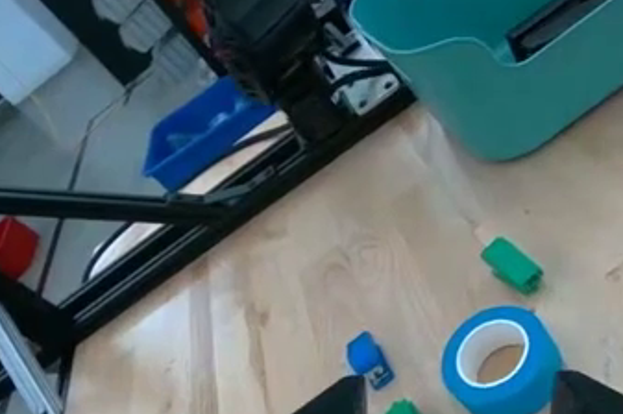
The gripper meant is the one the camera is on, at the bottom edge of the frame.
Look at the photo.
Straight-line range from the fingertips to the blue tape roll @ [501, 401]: 8.2 in.
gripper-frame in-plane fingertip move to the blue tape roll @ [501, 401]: Right by 1.6 in, down by 4.1 in.
